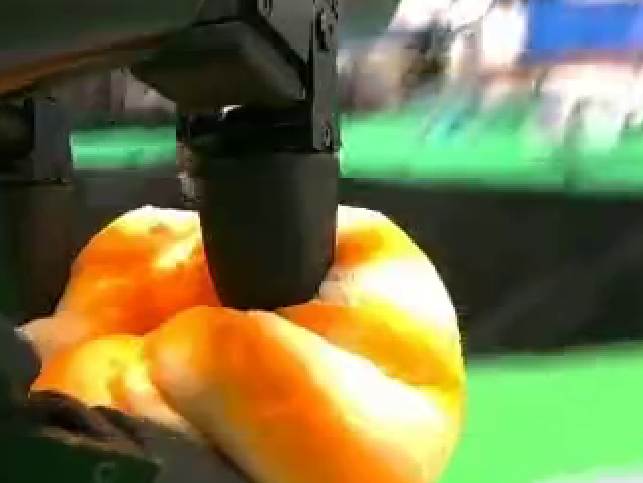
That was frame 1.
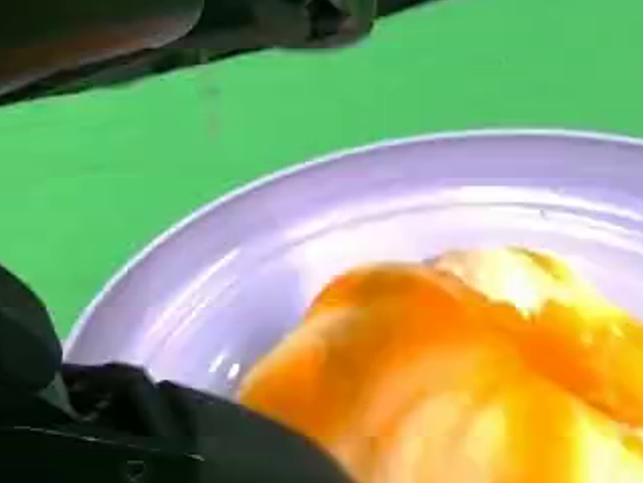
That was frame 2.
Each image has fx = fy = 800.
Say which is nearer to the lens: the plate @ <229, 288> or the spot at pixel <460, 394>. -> The spot at pixel <460, 394>.
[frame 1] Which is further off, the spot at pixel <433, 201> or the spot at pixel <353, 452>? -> The spot at pixel <433, 201>.
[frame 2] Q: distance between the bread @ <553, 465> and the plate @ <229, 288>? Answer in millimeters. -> ~128 millimeters.
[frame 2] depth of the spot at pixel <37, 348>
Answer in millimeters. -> ~89 millimeters.
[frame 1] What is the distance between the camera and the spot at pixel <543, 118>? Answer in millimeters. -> ~1005 millimeters.
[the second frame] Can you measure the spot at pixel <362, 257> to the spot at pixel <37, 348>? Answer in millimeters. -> ~170 millimeters.
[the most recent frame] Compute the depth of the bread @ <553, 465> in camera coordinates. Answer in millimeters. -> ~137 millimeters.
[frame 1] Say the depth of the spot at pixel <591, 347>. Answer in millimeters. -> ~931 millimeters.
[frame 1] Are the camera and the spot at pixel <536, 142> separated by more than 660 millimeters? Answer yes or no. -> Yes.
